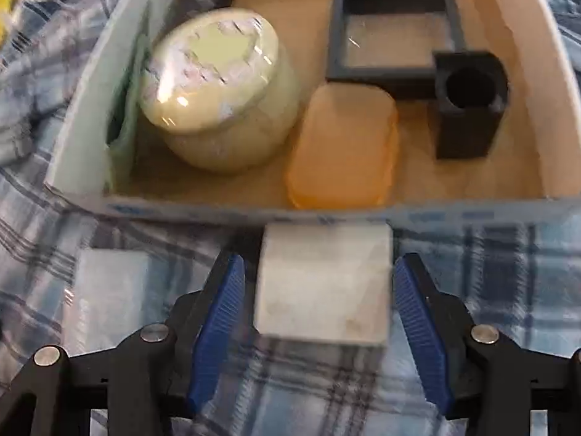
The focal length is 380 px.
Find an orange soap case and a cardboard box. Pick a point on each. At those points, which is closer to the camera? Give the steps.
Orange soap case: at (341, 148), depth ≈ 15.5 cm
Cardboard box: at (568, 96), depth ≈ 12.4 cm
Compare the depths: 12.4 < 15.5
Answer: cardboard box
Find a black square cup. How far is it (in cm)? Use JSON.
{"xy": [467, 108], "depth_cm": 12.8}
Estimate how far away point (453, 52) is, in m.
0.139
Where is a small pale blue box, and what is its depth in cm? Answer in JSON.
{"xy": [111, 292], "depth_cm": 14.6}
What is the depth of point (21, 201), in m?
0.210
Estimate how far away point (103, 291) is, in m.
0.147
